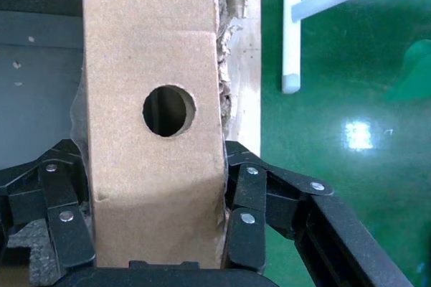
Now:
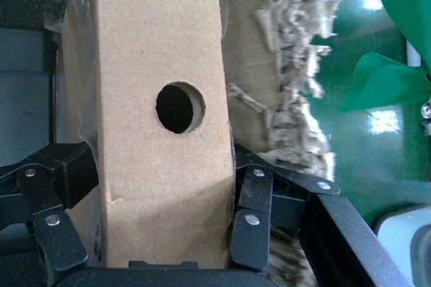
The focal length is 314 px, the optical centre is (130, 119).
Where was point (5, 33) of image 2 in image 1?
[57, 19]
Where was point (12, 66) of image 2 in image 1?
[62, 44]
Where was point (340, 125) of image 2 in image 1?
[405, 119]
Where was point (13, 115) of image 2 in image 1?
[62, 81]
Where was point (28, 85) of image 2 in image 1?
[73, 59]
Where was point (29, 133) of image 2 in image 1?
[73, 96]
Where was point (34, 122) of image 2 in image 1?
[76, 88]
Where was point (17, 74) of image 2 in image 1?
[65, 50]
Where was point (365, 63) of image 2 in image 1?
[414, 49]
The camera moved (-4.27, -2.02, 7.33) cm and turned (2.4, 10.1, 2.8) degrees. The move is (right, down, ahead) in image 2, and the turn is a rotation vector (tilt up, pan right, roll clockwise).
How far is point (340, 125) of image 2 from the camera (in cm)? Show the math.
In image 1: (405, 119)
Lens distortion: too large to triangulate
Depth ≈ 138.8 cm
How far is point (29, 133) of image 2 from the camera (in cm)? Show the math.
In image 1: (73, 96)
Lens distortion: small
Corrected for the turn = (73, 96) rotated by (-2.4, -10.1, -2.8) degrees = (13, 113)
Parallax in y = 113 - 133 = -20 px
Pixels from centre = 113 - 119 = -6 px
Depth = (focal length · move down - pixels from centre · move ahead) / parallax = (314 · (-2.02) - (-6) · 7.33) / (-20) = (-634.28 - (-43.98)) / (-20) = -590.3 / (-20) = 29.5 cm
